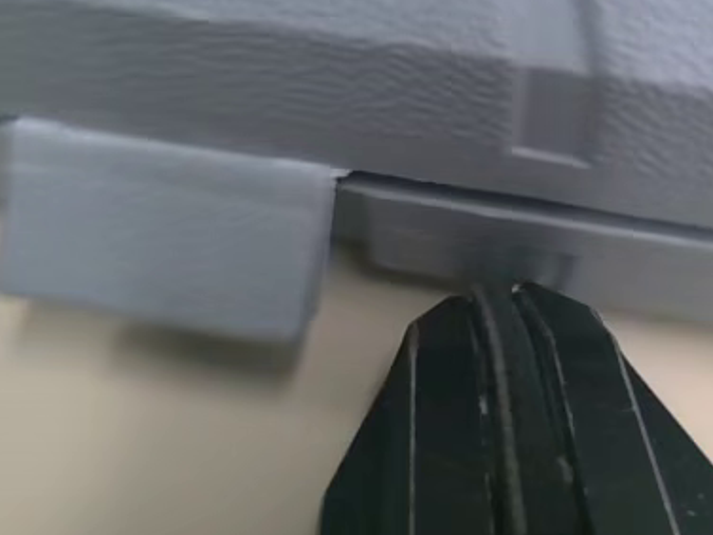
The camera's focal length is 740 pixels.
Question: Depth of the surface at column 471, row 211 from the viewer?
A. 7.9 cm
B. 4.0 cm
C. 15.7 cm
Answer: A.

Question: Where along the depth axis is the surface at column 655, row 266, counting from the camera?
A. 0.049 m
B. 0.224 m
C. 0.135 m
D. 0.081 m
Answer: D.

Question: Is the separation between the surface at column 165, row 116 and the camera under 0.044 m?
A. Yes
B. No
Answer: B.

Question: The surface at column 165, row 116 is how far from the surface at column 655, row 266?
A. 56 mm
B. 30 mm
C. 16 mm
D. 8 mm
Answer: A.

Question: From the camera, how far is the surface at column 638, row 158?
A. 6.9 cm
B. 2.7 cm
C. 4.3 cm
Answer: A.

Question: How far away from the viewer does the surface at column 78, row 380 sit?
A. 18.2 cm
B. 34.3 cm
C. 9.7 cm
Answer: C.

